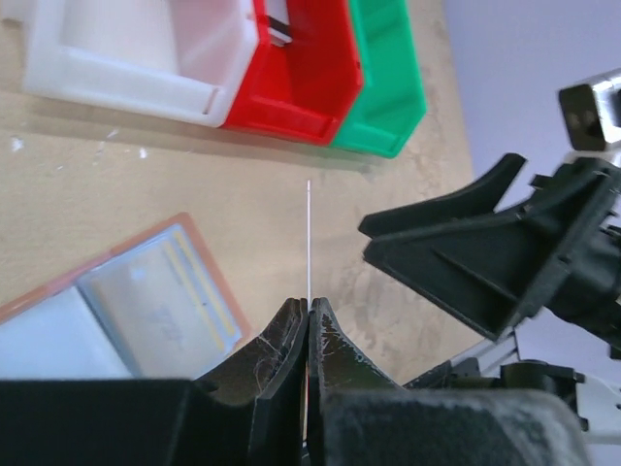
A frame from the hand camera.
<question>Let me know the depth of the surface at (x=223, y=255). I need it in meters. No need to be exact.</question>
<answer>0.32 m</answer>
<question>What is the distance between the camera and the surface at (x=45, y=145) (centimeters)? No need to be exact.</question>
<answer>24 cm</answer>
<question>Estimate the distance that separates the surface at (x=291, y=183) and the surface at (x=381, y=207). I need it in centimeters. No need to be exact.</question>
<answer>15 cm</answer>
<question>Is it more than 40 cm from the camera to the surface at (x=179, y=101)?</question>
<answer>No</answer>
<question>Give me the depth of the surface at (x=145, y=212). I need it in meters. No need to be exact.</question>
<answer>0.28 m</answer>
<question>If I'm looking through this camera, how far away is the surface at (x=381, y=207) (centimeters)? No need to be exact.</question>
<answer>50 cm</answer>
